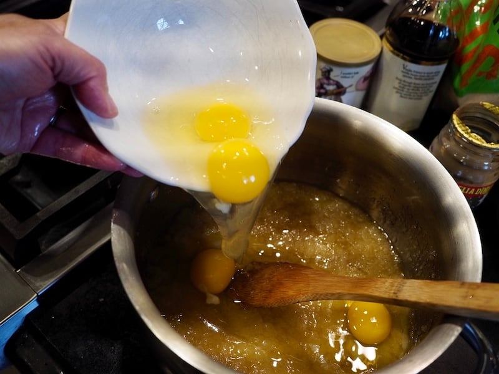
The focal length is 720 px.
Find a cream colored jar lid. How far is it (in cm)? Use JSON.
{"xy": [345, 40], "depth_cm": 81.0}
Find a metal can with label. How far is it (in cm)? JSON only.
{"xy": [344, 59], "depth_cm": 78.2}
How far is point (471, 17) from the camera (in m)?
0.78
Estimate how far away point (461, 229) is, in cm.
64.8
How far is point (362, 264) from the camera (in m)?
0.76
